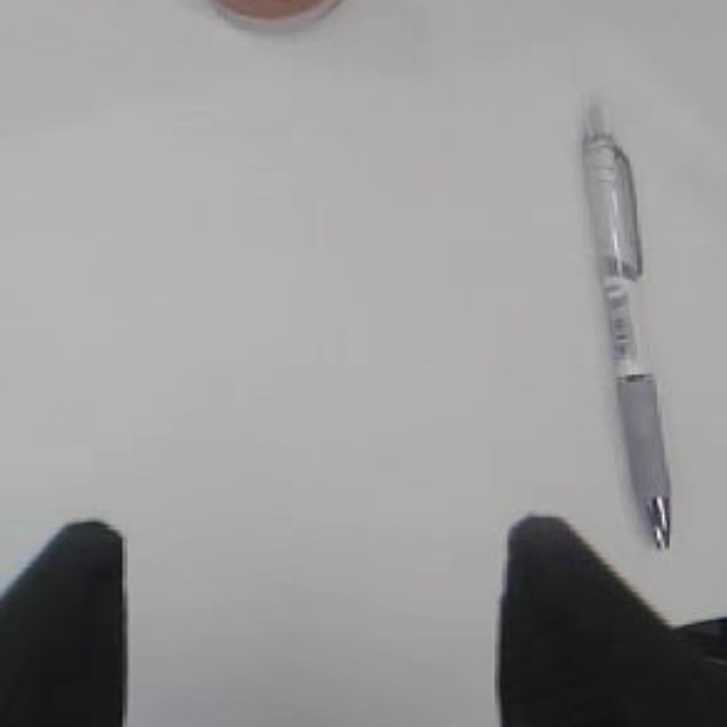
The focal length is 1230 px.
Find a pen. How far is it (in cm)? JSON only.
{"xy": [610, 188], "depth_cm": 41.8}
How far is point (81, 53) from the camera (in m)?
0.416
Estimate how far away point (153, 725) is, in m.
0.373
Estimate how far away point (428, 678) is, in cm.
38.5
